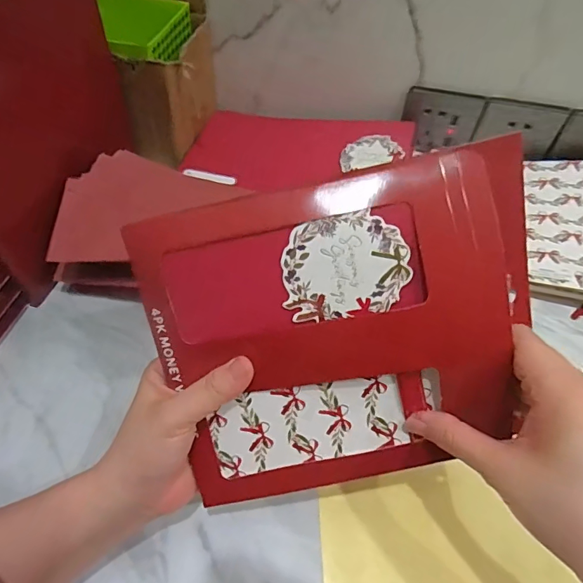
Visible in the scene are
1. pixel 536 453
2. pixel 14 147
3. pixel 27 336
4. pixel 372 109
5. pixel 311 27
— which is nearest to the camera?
pixel 536 453

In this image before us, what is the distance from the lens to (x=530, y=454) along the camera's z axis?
0.780 ft

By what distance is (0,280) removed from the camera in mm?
391

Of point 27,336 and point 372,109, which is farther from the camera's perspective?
point 372,109

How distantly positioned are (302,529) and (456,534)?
0.11 metres

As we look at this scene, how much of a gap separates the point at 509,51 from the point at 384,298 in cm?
39.1

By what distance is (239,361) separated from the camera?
26.7cm

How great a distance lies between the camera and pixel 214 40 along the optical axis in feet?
1.79

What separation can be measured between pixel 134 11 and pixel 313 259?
0.39 metres

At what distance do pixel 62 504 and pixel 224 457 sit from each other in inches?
4.03

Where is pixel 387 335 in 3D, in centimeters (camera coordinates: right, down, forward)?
(5.5, 2.6, 27.2)

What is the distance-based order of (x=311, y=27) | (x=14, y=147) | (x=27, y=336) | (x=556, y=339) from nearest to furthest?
(x=14, y=147), (x=27, y=336), (x=556, y=339), (x=311, y=27)

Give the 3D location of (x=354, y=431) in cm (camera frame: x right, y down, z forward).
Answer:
(3.9, 9.1, 29.8)

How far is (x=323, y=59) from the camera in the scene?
1.819 feet

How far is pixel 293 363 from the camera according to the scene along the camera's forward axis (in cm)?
27.9

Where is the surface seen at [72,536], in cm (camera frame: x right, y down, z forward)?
(-13.0, 14.4, 25.4)

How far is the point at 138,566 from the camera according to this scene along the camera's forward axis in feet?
1.03

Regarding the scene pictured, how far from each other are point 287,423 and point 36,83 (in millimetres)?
359

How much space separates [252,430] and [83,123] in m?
0.37

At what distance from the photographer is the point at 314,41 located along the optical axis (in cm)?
53.8

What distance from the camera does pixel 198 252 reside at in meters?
0.27

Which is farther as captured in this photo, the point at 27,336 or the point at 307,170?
the point at 307,170

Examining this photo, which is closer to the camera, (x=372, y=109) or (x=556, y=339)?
(x=556, y=339)
